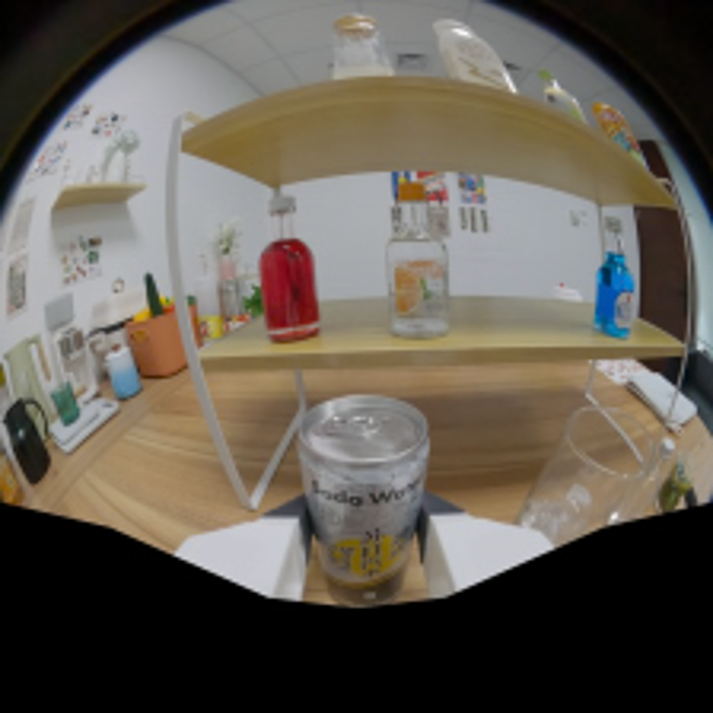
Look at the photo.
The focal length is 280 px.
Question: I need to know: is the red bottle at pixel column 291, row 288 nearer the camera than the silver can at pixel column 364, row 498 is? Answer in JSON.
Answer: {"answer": false}

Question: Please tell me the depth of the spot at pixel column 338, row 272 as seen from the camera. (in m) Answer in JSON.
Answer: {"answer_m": 1.928}

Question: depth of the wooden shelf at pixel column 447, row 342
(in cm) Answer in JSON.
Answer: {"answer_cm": 15.8}

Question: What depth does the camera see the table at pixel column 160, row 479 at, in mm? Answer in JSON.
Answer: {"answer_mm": 254}

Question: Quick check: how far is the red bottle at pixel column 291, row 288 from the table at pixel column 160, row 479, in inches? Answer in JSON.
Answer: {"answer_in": 11.4}

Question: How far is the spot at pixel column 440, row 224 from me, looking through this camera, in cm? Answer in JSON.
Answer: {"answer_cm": 172.0}

